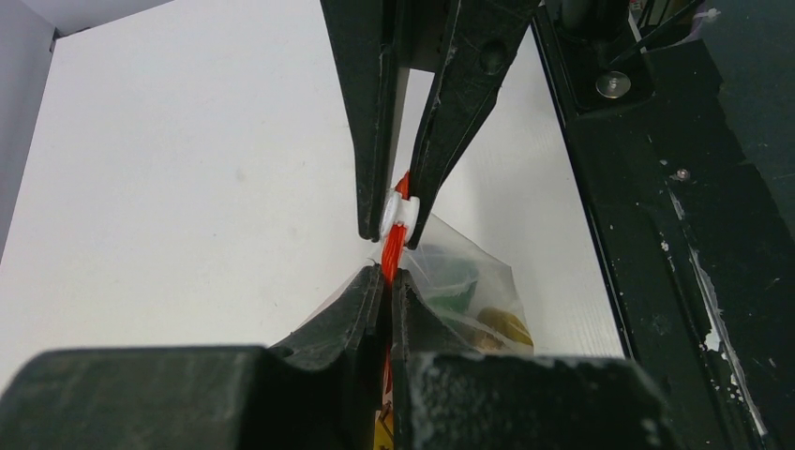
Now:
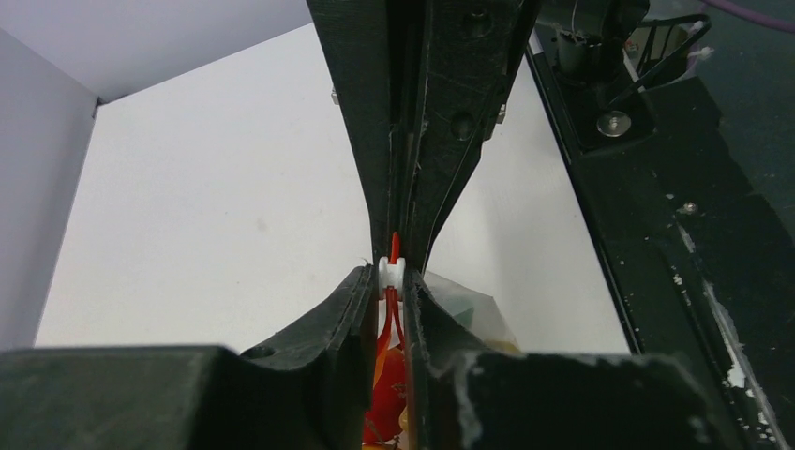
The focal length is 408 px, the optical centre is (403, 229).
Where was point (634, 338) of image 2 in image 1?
[617, 303]
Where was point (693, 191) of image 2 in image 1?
[687, 158]
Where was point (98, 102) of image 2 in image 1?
[56, 34]
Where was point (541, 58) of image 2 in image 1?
[542, 11]
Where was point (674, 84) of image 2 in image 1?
[677, 47]
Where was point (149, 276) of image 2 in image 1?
[119, 225]
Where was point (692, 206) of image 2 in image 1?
[684, 173]
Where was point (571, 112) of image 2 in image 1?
[570, 70]
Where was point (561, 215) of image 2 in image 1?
[553, 177]
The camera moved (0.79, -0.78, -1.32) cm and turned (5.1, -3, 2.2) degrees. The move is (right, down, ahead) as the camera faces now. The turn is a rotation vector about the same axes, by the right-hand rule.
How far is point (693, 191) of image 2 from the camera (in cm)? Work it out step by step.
In image 1: (687, 158)
Lens distortion: small
With the camera's turn undone = (687, 158) rotated by (-5.1, 3, -2.2) degrees = (714, 181)
Parallax in x = 714 - 693 = 21 px
Pixels from centre = 714 - 403 = 311 px
Depth = (focal length · move right - pixels from centre · move ahead) / parallax = (408 · 0.79 - 311 · (-1.32)) / 21 = (322.32 - (-410.52)) / 21 = 732.84 / 21 = 34.9 cm
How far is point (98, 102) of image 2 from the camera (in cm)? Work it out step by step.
In image 1: (56, 34)
Lens distortion: small
With the camera's turn undone = (56, 34) rotated by (-5.1, 3, -2.2) degrees = (96, 96)
Parallax in y = 96 - 102 = -6 px, too small to triangulate
Depth by eye ≈ 75.3 cm
